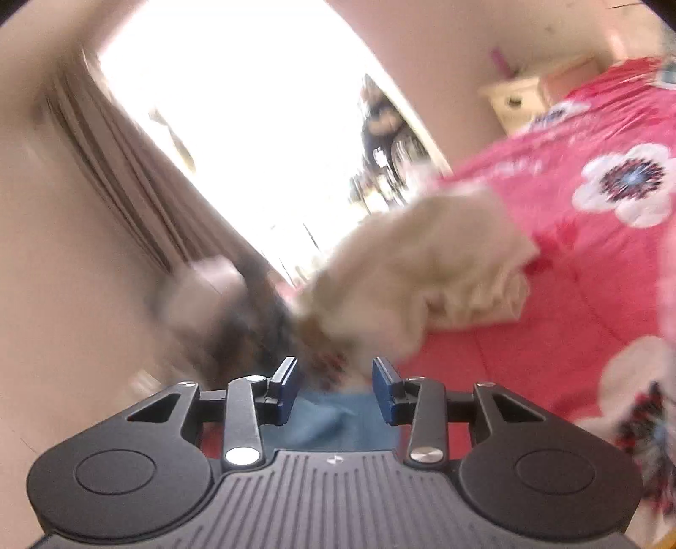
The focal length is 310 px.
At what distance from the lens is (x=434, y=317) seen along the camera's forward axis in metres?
0.369

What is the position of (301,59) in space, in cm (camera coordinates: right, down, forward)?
(-23.8, -148.0, 161.6)

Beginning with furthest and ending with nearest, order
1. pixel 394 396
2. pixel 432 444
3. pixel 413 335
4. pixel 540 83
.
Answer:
pixel 540 83 > pixel 413 335 > pixel 394 396 > pixel 432 444

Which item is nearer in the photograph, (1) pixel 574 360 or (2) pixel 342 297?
(1) pixel 574 360

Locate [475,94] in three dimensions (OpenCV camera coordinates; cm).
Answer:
(72.1, -103.5, 131.5)

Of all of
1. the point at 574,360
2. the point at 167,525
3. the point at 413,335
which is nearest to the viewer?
the point at 167,525

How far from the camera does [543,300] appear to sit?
0.287m

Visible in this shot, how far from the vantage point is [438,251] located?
14.43 inches

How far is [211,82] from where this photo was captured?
166.3cm

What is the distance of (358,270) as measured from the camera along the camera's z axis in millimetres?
419

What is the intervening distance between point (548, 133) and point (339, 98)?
159.4cm

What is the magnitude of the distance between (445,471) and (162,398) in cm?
7.2

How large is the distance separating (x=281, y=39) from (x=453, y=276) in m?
2.008

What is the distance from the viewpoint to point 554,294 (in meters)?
0.281

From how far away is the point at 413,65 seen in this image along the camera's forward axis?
1317mm

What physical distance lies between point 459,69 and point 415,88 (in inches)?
10.55

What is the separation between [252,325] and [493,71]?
66.67 inches

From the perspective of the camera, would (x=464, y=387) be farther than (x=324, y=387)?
No

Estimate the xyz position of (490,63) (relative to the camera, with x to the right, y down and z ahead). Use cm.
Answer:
(79.2, -118.9, 119.2)

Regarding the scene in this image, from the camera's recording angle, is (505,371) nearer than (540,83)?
Yes

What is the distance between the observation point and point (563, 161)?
44.3 centimetres

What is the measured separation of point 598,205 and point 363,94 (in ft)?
5.996

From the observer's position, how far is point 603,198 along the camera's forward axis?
315mm
